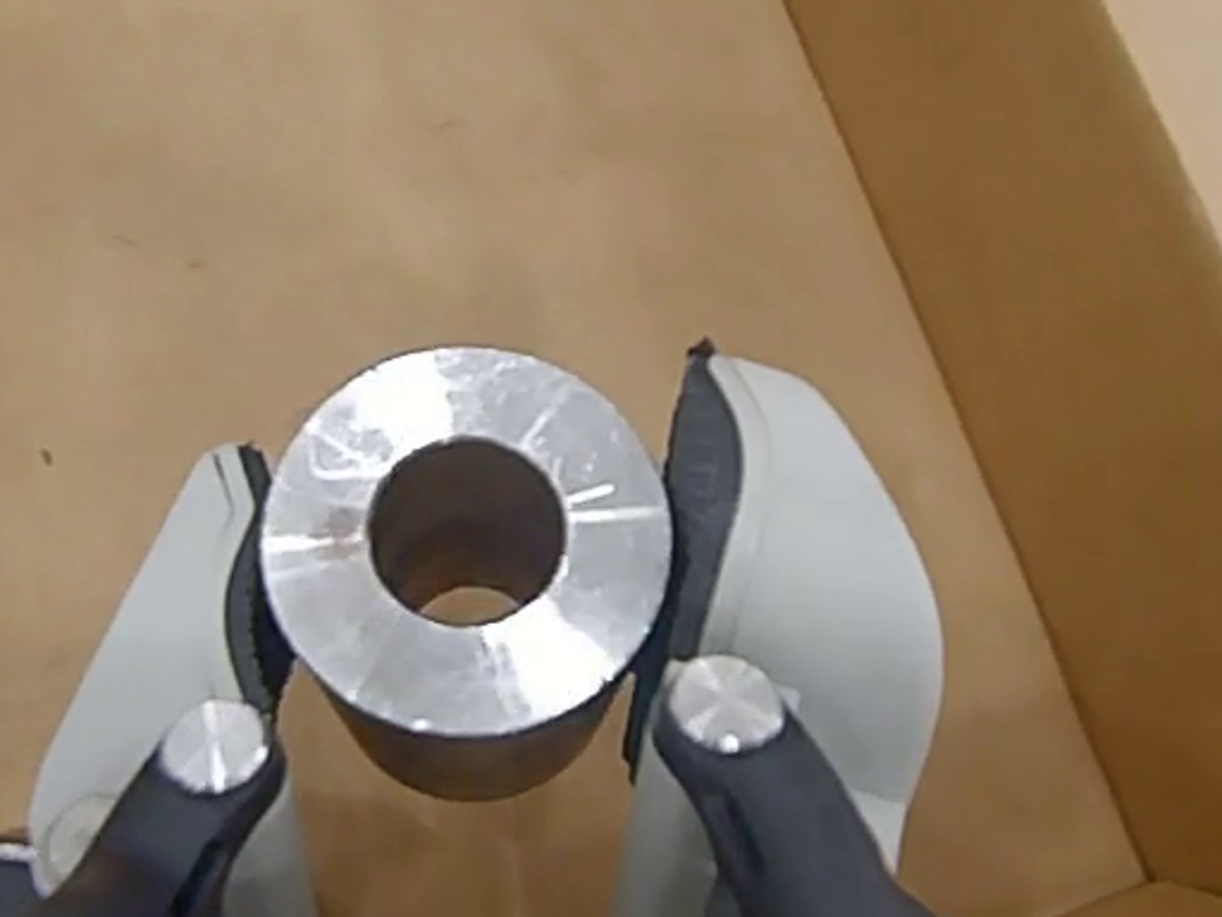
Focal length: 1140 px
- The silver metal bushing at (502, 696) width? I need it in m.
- 0.037 metres
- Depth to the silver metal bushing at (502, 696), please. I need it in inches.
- 4.0 inches
